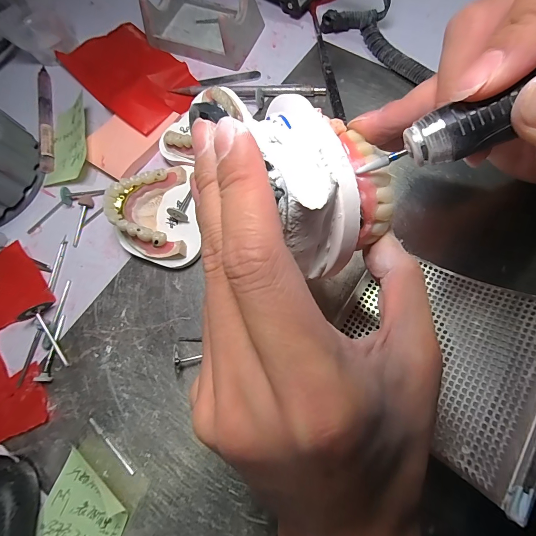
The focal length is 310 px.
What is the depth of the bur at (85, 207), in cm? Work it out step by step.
Endpoints: (83, 195), (77, 247)
Physical span ~ 4.1 cm
Span in pixels = sqrt((83 - 77)**2 + (247 - 195)**2) = 52 px
Depth = focal length * physical span / span in pixels = 310 * 4.1 / 52 = 24.4 cm
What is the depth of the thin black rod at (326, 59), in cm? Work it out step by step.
Endpoints: (312, 8), (340, 120)
Physical span ~ 10.6 cm
Span in pixels = sqrt((340 - 312)**2 + (120 - 8)**2) = 115 px
Depth = focal length * physical span / span in pixels = 310 * 10.6 / 115 = 28.6 cm
